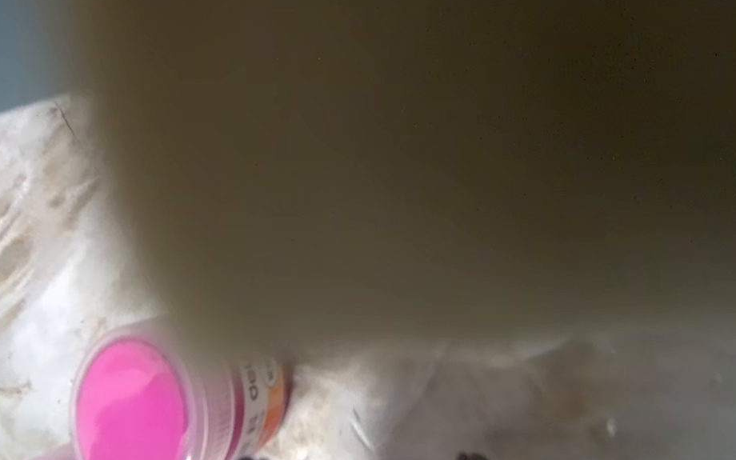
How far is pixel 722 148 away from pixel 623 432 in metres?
0.05

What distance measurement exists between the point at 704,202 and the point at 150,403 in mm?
111

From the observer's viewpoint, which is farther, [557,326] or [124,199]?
[124,199]

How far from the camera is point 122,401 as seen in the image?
0.356ft

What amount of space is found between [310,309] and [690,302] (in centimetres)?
8.0

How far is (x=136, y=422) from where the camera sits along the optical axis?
10.7 cm

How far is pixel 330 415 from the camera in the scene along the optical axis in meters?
0.13

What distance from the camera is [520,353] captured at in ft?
0.37

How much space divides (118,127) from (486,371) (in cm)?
12.1

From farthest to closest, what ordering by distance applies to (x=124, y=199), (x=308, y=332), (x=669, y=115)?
(x=124, y=199) > (x=308, y=332) > (x=669, y=115)

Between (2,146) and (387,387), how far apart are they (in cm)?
15.0

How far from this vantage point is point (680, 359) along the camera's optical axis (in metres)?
0.10

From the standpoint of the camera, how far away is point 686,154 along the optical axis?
10.2 centimetres

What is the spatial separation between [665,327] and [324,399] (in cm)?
7.4

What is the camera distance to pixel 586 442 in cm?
10.8

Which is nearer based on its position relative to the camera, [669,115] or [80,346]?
[669,115]

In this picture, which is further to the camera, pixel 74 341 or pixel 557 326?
pixel 74 341

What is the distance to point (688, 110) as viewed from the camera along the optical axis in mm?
101

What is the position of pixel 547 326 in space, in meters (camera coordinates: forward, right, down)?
(0.111, 0.036, 0.017)

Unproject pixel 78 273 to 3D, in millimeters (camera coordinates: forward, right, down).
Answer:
(162, -87, 11)

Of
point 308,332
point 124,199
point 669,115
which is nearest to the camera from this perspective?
point 669,115

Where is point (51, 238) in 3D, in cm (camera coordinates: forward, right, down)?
(16.7, -9.8, 0.2)

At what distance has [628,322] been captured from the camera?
0.11 m
